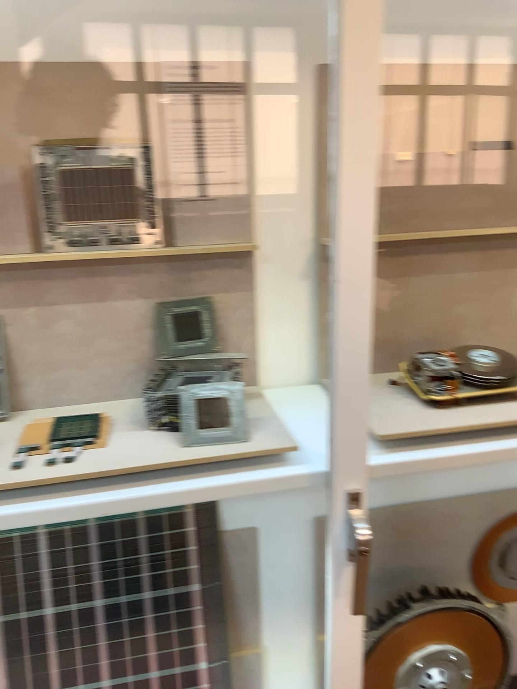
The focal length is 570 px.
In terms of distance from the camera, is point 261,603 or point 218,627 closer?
point 218,627

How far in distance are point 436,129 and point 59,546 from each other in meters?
1.13

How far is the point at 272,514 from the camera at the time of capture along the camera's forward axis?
131cm

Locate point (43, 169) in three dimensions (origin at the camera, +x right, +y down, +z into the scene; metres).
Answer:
(-0.35, -0.27, 0.94)

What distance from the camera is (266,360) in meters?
1.21

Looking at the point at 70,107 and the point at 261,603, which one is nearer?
the point at 70,107

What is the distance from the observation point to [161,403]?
3.24 ft

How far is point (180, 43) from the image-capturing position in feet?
3.28

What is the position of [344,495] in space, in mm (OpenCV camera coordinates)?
(129, 235, 850)

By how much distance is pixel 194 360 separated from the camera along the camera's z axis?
3.49ft

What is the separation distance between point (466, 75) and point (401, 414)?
0.67 meters

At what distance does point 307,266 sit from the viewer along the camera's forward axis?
3.81 feet

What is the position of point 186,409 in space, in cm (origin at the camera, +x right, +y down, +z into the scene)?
(-12, 12, 93)

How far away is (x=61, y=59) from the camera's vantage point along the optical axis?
3.21 feet

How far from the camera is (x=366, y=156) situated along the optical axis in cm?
72

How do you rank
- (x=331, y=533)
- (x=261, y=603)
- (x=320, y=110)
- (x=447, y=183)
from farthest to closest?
(x=261, y=603)
(x=447, y=183)
(x=320, y=110)
(x=331, y=533)

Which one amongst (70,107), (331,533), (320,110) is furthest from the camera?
(320,110)

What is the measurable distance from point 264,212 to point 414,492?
765 mm

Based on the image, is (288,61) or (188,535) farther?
(188,535)

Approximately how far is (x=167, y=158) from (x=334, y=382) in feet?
1.72

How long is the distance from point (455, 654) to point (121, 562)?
30.7 inches

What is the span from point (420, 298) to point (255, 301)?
0.34m

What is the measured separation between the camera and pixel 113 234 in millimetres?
903
